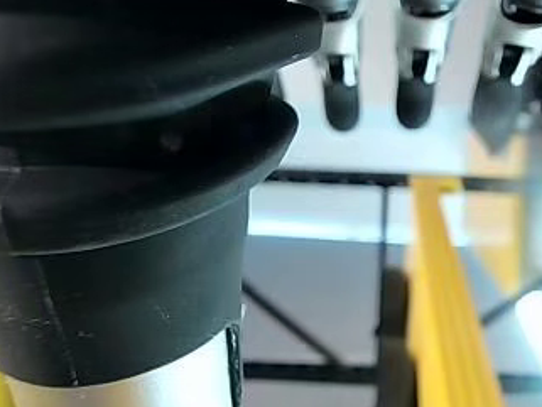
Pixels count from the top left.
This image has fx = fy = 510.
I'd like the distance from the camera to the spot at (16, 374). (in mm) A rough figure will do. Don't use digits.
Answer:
Seventy-six millimetres.
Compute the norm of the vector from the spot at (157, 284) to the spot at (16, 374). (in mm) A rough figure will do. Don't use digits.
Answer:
Twenty-three millimetres.
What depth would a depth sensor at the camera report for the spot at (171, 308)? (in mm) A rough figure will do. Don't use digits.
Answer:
Seventy-one millimetres.
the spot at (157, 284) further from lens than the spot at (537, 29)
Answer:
No.
